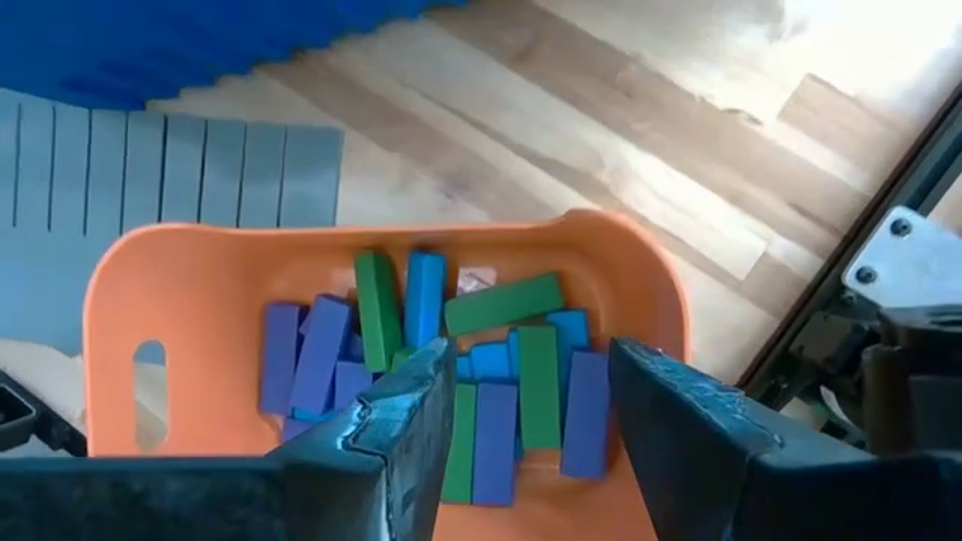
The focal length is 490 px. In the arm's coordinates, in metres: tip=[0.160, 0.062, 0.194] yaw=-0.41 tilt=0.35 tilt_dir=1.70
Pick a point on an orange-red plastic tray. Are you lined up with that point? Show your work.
Orange-red plastic tray: at (114, 301)
Where the gripper would land: (566, 283)
Error right in the image: about -0.224 m
Error up in the image: about -0.005 m
Image right, in the arm's axes = (cos(yaw), sin(yaw)) = (cos(-0.41), sin(-0.41)) = (0.917, -0.399)
Image up, in the arm's axes = (-sin(yaw), cos(yaw)) = (0.399, 0.917)
Move = error right * image right + error up * image up = -0.224 * (0.917, -0.399) + (-0.005) * (0.399, 0.917) = (-0.207, 0.085) m
New position = tip + move = (0.160, 0.062) + (-0.207, 0.085) = (-0.047, 0.147) m
Distance to move = sqrt((-0.207)^2 + 0.085^2) = 0.224 m
Lined up (within 0.02 m)? 0.224 >= 0.02, so no
